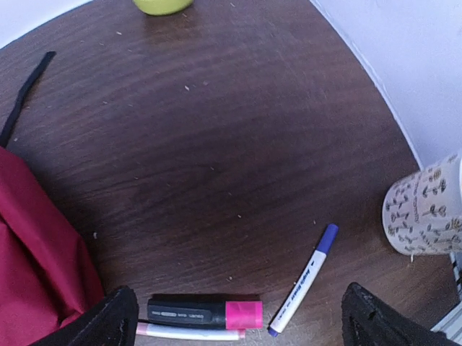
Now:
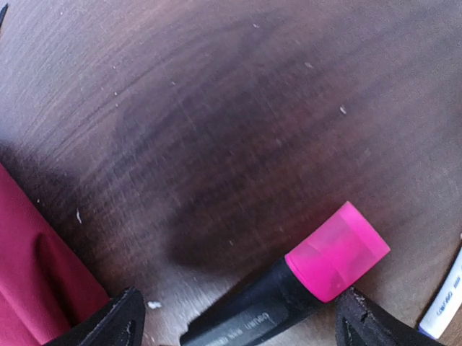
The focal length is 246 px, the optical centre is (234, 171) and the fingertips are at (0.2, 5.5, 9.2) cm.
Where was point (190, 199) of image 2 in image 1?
[164, 240]
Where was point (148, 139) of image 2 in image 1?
[149, 207]
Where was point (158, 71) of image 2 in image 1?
[162, 175]
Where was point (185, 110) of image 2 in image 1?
[171, 199]
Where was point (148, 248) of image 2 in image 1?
[136, 259]
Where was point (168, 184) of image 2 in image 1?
[155, 231]
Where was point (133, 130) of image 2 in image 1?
[142, 200]
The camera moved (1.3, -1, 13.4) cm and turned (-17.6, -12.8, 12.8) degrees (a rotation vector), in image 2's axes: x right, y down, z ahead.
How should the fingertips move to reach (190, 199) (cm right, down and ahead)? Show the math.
In image 1: (164, 240)
Lens distortion: too large to triangulate
Depth by eye: about 10.8 cm
Right of the camera = (x - centre x) * depth / focal length = (190 - 234) * 10.8 / 246 = -1.9 cm
Down from the camera = (y - centre y) * depth / focal length = (199 - 171) * 10.8 / 246 = 1.2 cm
Offset = (right, down, depth) - fingertips = (-1.9, 1.2, 10.8) - (0.2, 5.5, 9.2) = (-2.1, -4.3, 1.6) cm
Would the fingertips close on that exact spot? no
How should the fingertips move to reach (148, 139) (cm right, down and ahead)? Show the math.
In image 1: (149, 207)
Lens distortion: small
Without the rotation = (149, 207) rotated by (17.6, 12.8, -12.8) degrees = (208, 142)
Parallax in x = 208 - 148 = 60 px
Pixels from centre = 208 - 234 = -26 px
Depth = (focal length * move right - pixels from centre * move ahead) / parallax = (246 * 1.3 - (-26) * 13.4) / 60 = (319.8 - (-348.4)) / 60 = 668.2 / 60 = 11.1 cm
Right of the camera: about -4.1 cm
Down from the camera: about -1.5 cm
Offset = (right, down, depth) - fingertips = (-4.1, -1.5, 11.1) - (0.2, 5.5, 9.2) = (-4.3, -7.0, 1.9) cm
Would the fingertips close on that exact spot? no
